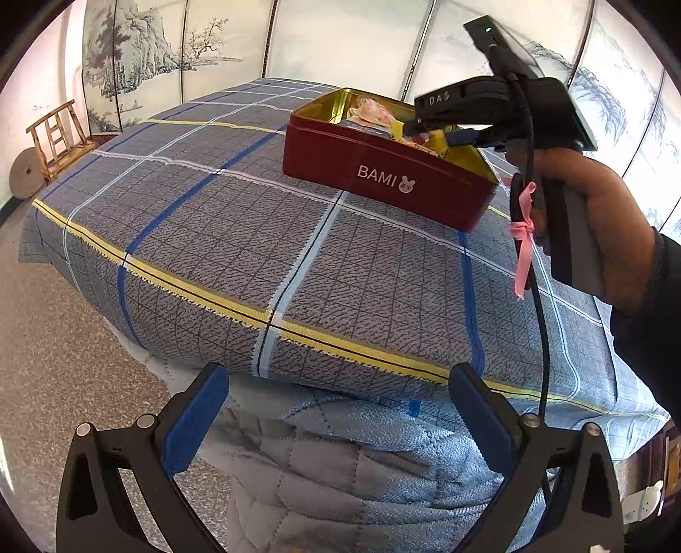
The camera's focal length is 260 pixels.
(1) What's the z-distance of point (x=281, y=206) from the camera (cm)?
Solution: Estimated at 17.2 cm.
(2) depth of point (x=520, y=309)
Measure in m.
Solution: 0.160 m or so.
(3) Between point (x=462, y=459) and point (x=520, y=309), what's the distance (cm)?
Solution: Around 11.3 cm.
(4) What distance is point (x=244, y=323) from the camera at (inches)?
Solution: It's roughly 4.6 in from the lens.
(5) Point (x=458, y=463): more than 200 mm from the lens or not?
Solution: no
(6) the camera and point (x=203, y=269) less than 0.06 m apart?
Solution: no
